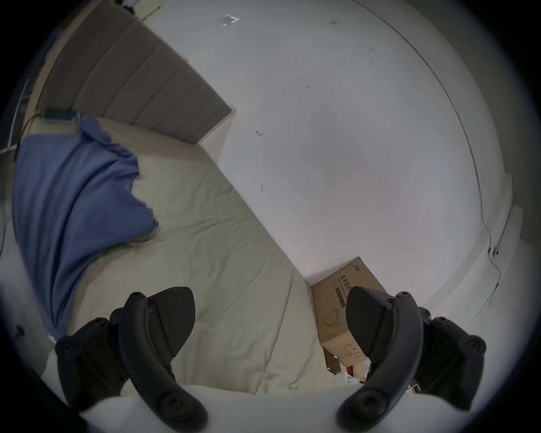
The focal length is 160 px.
Operator: what depth is pixel x=210, y=117 at
A) 531 mm B) 843 mm
Robot: B) 843 mm
Operator: Report the depth value at pixel x=266, y=303.
A) 577 mm B) 376 mm
Robot: A) 577 mm
Operator: Say the depth of pixel x=197, y=209.
A) 573 mm B) 355 mm C) 136 mm D) 219 mm
Robot: A) 573 mm
Operator: Now determine: pixel x=330, y=352 or pixel x=404, y=218, which is farther from the camera?
A) pixel x=330, y=352 B) pixel x=404, y=218
Robot: B) pixel x=404, y=218
Operator: What's the depth of pixel x=232, y=109 in this frame?
A) 1735 mm B) 946 mm
Robot: B) 946 mm
Operator: How far apart are pixel x=210, y=117 and pixel x=330, y=352 in real space, point to point?
A) 9012 mm B) 2935 mm C) 1675 mm D) 5143 mm
Robot: C) 1675 mm
